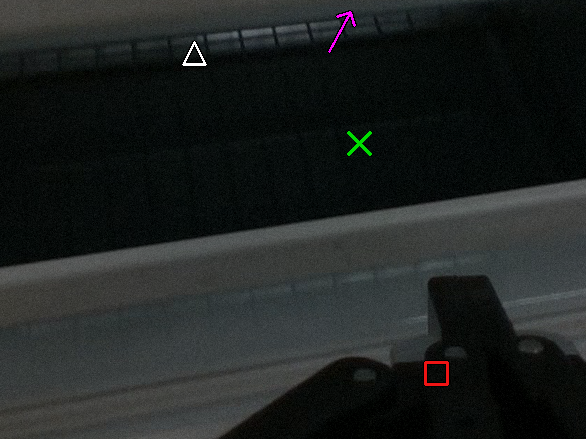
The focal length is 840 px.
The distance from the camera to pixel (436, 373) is 13.6 cm.
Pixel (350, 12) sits 24.1 cm from the camera.
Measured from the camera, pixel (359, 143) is 56.3 cm away.
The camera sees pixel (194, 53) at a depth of 60.6 cm.
